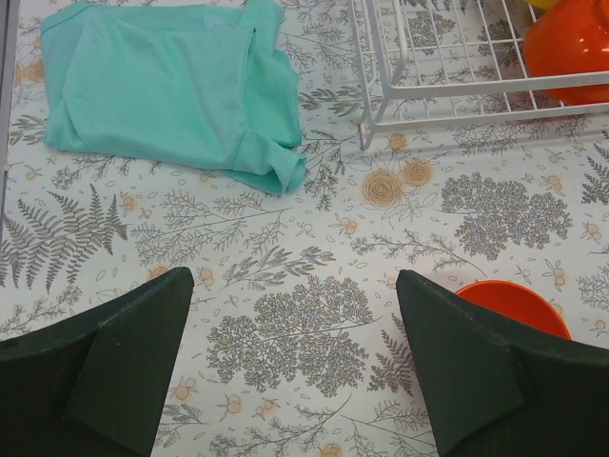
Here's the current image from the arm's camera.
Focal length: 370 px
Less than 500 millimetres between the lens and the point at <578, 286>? Yes
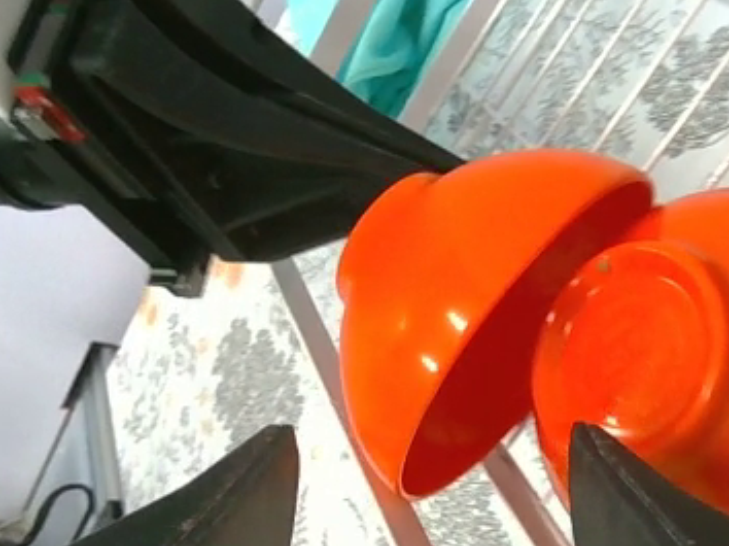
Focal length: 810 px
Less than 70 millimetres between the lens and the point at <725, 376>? No
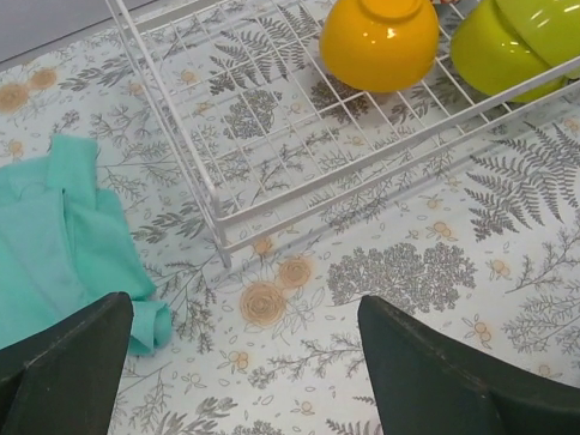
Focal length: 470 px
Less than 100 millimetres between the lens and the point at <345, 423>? No
